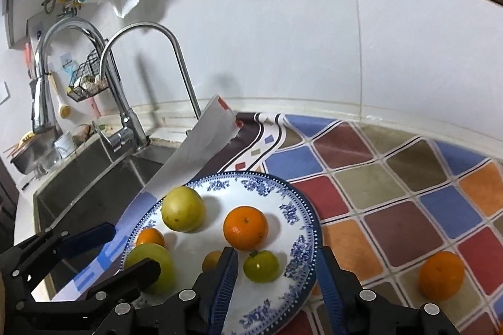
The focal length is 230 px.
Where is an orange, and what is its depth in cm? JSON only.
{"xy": [246, 227], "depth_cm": 19.3}
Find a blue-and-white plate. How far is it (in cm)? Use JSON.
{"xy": [260, 308], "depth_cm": 15.9}
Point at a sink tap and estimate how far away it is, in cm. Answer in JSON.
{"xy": [131, 133], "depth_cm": 44.5}
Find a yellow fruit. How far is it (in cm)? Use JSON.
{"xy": [182, 208], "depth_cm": 21.2}
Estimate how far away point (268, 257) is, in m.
0.17
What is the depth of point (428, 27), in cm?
16.3
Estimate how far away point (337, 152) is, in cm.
30.7
